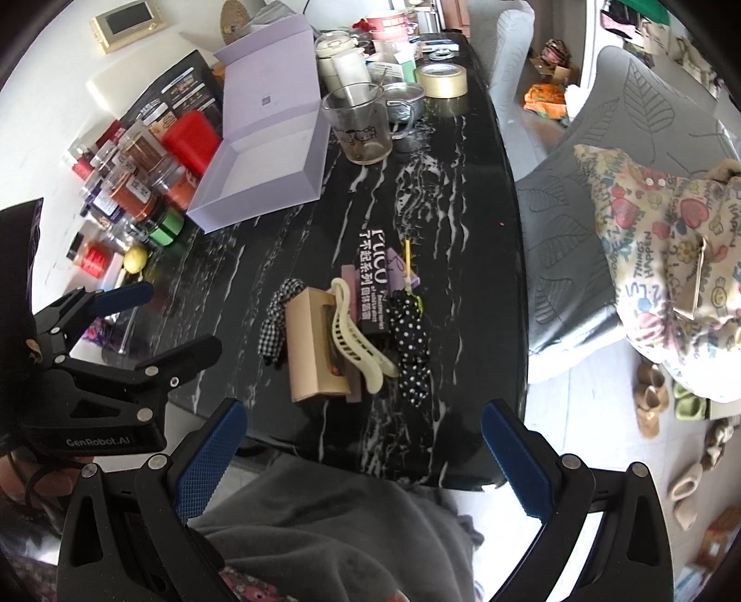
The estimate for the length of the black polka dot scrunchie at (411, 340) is 0.102 meters.
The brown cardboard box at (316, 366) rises 0.054 meters from the table.
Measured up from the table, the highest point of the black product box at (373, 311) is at 0.037 meters.
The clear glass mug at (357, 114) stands 0.108 meters high.
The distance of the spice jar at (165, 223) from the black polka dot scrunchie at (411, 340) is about 0.493 meters.
